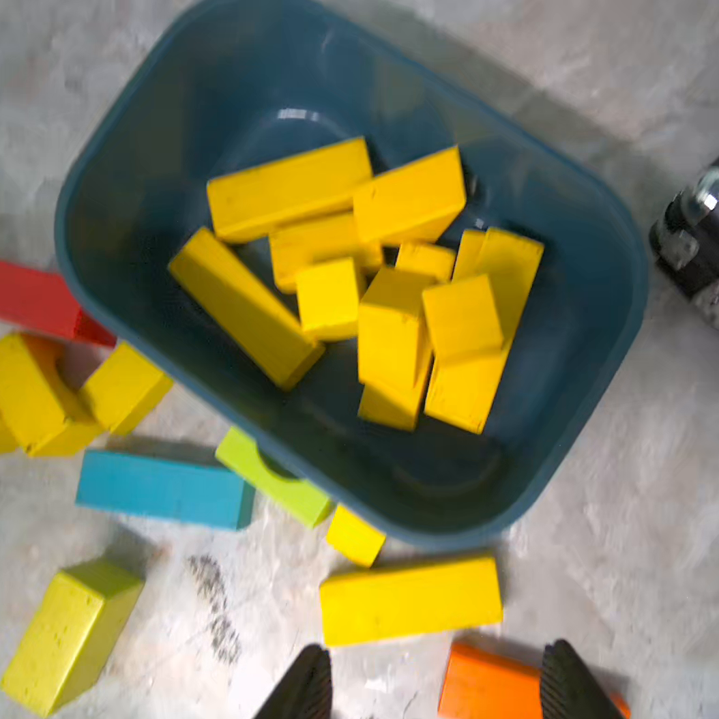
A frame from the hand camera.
The maximum extent of the small yellow wooden block at (233, 297) is roughly 4 in.
From the look of it, the small yellow wooden block at (233, 297) is 10 in from the camera.
